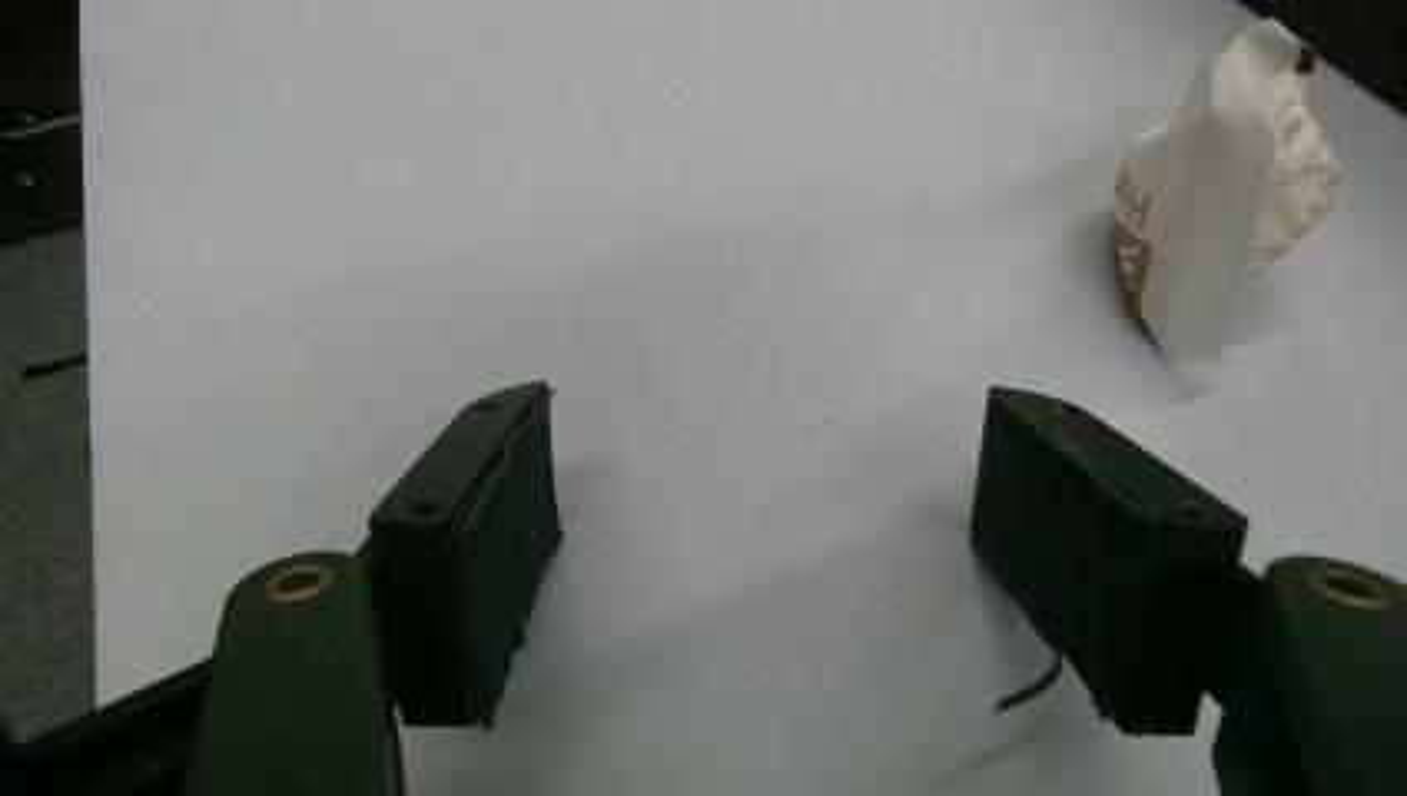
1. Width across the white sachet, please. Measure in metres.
0.03
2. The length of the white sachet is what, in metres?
0.05
